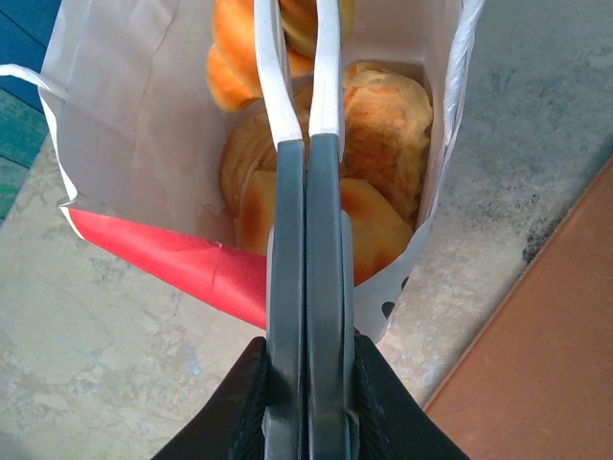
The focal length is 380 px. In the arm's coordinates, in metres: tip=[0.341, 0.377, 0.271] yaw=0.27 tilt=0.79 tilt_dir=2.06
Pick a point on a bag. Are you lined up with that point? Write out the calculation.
Bag: pixel (134, 104)
Spot straight below the gripper: (312, 355)
Gap right in the picture ≈ -0.099 m
Gap up in the picture ≈ 0.116 m
Picture right, in the arm's axes = (cos(yaw), sin(yaw)) = (cos(0.27), sin(0.27)) = (0.964, 0.267)
Picture up, in the arm's axes = (-sin(yaw), cos(yaw)) = (-0.267, 0.964)
Move = gap right · picture right + gap up · picture up = -0.099 · (0.964, 0.267) + 0.116 · (-0.267, 0.964) = (-0.126, 0.085) m
Goal = tip + move = (0.341, 0.377) + (-0.126, 0.085) = (0.215, 0.462) m
Distance to move = √((-0.126)² + 0.085²) = 0.152 m
Lined up (within 0.02 m)? 0.152 ≥ 0.02, so no
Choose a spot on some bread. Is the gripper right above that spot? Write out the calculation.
Bread: pixel (383, 125)
Spot straight below the gripper: (312, 355)
Gap right in the picture ≈ 0.020 m
Gap up in the picture ≈ 0.138 m
Picture right, in the arm's axes = (cos(yaw), sin(yaw)) = (cos(0.27), sin(0.27)) = (0.964, 0.267)
Picture up, in the arm's axes = (-sin(yaw), cos(yaw)) = (-0.267, 0.964)
Move = gap right · picture right + gap up · picture up = 0.020 · (0.964, 0.267) + 0.138 · (-0.267, 0.964) = (-0.018, 0.138) m
Goal = tip + move = (0.341, 0.377) + (-0.018, 0.138) = (0.323, 0.515) m
Distance to move = √((-0.018)² + 0.138²) = 0.139 m
Lined up (within 0.02 m)? 0.139 ≥ 0.02, so no
